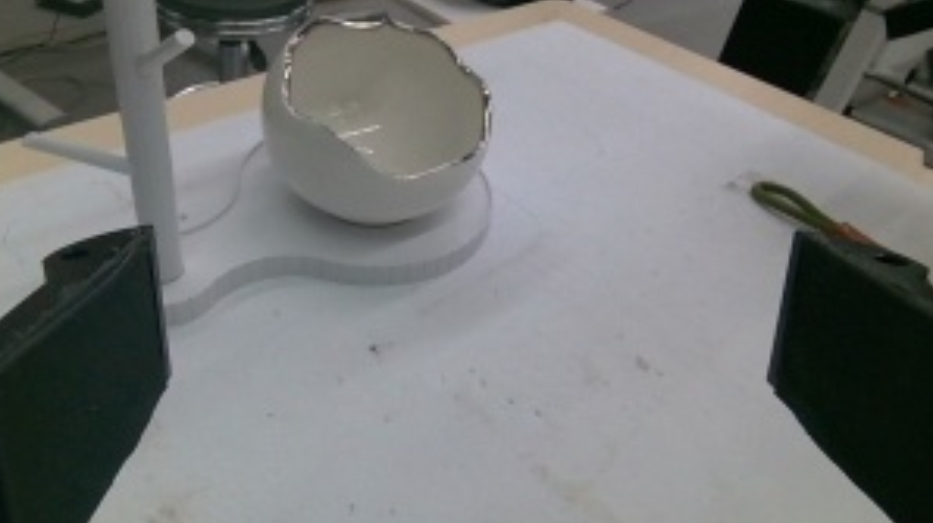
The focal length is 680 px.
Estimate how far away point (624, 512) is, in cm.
30.1
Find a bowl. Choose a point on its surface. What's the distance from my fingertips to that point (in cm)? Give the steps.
Where the fingertips would meet: pixel (459, 267), depth ≈ 11.4 cm
Bowl: pixel (377, 136), depth ≈ 45.0 cm
Forward = object depth - fingertip depth = 45.0 - 11.4 = 33.6 cm
Right of the fingertips ≈ -2.6 cm
Down from the fingertips ≈ -6.5 cm
Total distance = sqrt(forward^2 + right^2 + down^2) = sqrt(33.6^2 + (-2.6)^2 + (-6.5)^2) = 34.3 cm
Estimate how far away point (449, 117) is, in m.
0.43
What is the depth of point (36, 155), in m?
0.47
